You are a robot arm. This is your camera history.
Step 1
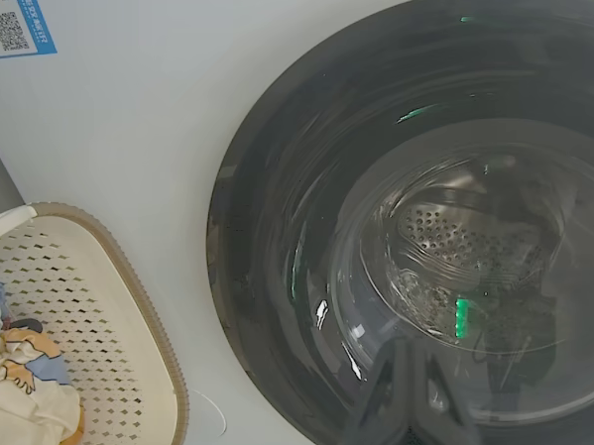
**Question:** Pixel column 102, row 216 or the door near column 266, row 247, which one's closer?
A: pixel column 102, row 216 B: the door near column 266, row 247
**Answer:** B

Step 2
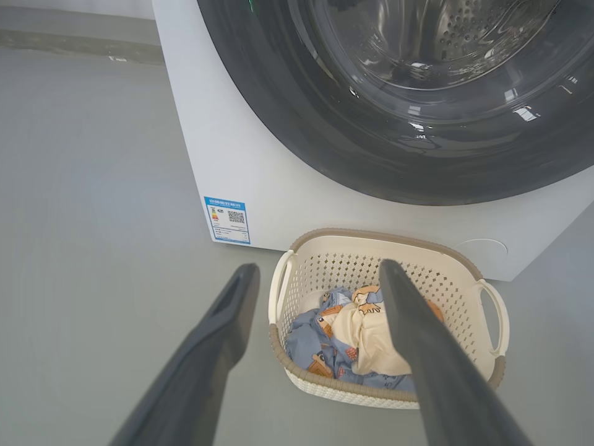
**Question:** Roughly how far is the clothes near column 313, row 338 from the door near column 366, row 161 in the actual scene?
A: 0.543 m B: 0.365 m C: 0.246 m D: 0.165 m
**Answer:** C

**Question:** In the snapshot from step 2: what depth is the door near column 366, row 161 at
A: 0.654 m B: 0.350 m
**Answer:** B

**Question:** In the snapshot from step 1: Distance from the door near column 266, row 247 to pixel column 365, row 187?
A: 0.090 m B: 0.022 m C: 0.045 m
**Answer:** A

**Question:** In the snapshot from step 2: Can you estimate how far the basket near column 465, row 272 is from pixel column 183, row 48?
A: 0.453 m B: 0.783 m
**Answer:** A

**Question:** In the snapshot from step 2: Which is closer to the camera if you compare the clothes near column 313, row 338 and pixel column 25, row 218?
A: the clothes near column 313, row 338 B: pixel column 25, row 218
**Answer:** A

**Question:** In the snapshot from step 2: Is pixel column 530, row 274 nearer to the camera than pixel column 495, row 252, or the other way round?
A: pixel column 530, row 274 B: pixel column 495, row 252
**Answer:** B

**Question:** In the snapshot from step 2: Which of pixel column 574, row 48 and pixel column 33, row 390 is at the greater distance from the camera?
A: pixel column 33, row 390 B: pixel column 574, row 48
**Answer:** A

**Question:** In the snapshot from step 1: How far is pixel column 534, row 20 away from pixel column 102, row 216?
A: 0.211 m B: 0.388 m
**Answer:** B

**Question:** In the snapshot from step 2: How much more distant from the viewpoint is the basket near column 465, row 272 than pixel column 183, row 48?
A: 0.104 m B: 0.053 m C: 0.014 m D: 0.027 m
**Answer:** A

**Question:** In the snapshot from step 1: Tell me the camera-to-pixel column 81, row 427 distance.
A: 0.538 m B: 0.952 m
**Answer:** A

